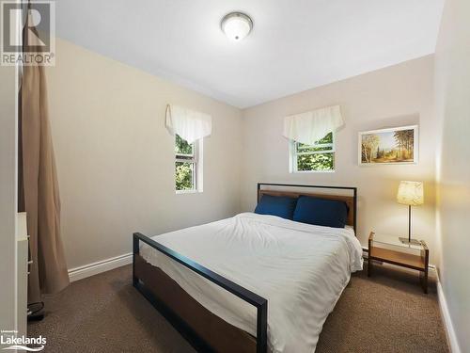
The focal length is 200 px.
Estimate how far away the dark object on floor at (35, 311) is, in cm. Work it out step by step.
Opposite edges: (35, 302), (35, 321)
Actual size ~ 15.5 cm
Apparent size = 321 - 302 = 19 px
Distance from the camera = focal length * actual size / apparent size = 200 * 15.5 / 19 = 163.2 cm
